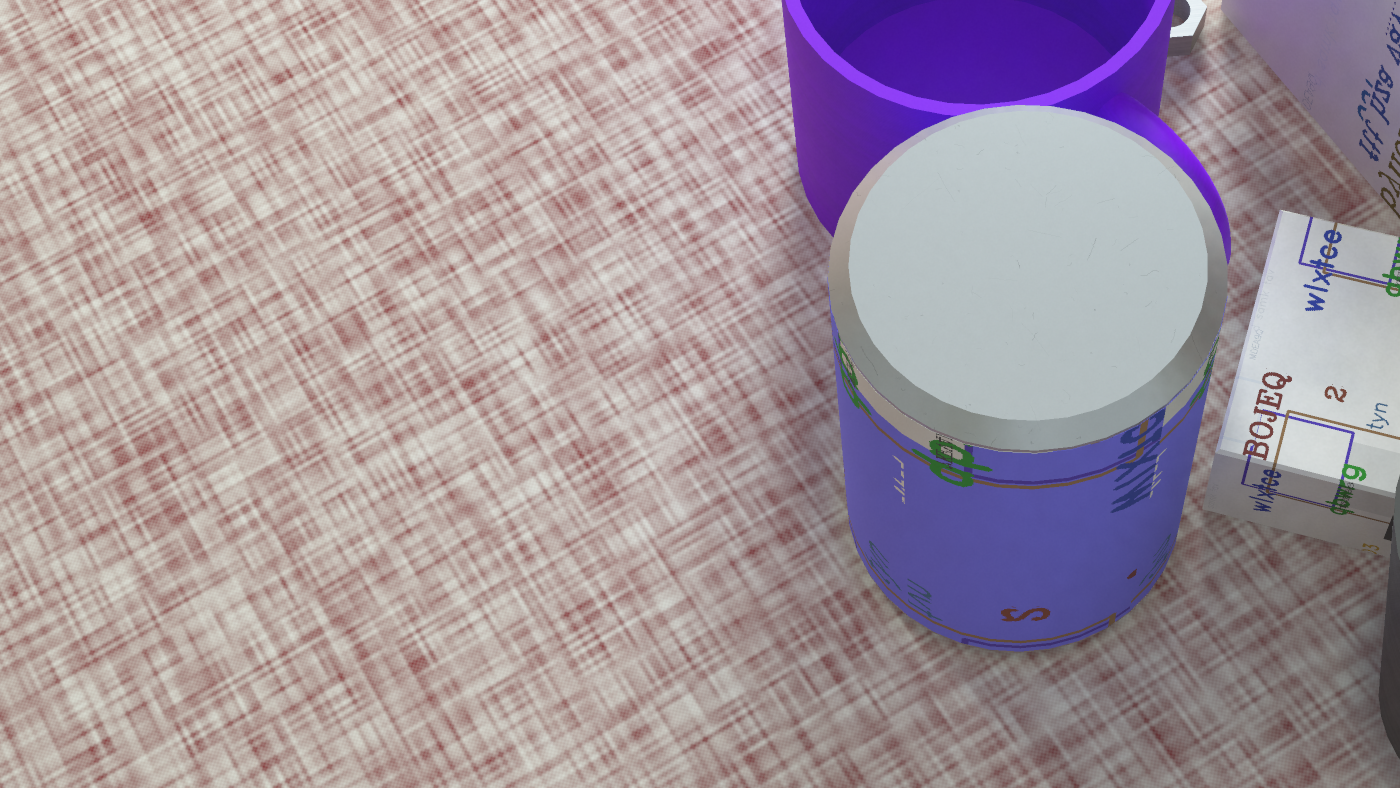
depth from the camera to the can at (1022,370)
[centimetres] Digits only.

44.2

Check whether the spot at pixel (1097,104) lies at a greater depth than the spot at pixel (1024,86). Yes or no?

No

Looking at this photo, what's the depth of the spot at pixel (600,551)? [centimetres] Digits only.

55.4

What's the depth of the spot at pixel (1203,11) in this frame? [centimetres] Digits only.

59.5

